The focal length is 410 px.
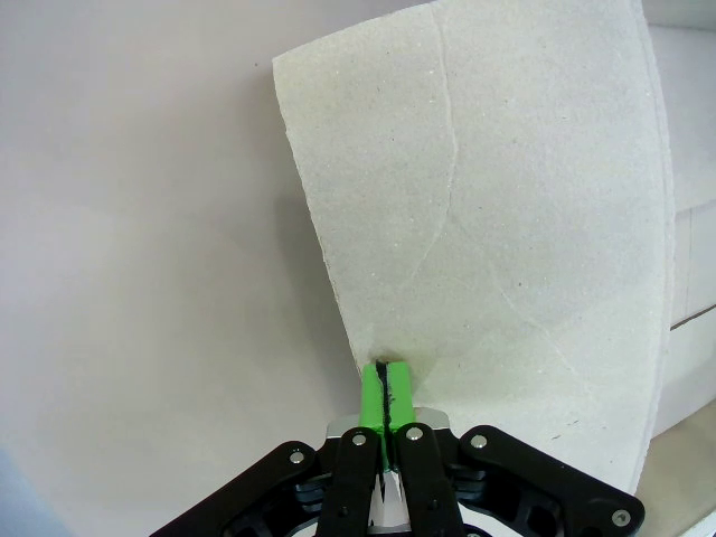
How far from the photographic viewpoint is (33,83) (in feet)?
0.529

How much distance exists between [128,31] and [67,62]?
0.042 metres

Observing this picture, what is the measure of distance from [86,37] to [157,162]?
0.293 ft

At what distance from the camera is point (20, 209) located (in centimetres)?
18.4

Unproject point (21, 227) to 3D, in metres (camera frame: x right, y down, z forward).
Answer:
(-0.207, -0.028, 0.188)

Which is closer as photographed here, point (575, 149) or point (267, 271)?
point (575, 149)

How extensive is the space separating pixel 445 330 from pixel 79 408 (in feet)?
0.840

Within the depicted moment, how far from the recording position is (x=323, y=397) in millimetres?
234

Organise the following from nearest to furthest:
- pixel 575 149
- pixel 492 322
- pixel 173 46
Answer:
pixel 575 149, pixel 492 322, pixel 173 46

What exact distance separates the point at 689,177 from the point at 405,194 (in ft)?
0.728

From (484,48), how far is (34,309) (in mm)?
286

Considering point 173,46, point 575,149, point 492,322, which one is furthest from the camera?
point 173,46

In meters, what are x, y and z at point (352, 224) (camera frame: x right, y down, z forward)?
(-0.001, -0.017, 0.142)

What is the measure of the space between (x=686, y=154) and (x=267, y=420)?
32.5 cm

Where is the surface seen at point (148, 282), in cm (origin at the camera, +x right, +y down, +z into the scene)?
(-11.5, 0.5, 20.5)

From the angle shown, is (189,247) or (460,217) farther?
(189,247)

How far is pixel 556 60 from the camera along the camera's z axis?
110 mm

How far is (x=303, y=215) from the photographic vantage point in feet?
0.653

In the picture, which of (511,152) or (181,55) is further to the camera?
(181,55)

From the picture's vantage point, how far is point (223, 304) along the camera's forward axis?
21.1 cm

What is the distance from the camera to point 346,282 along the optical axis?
150 millimetres

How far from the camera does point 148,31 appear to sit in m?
0.162

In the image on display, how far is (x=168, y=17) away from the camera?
0.161 m
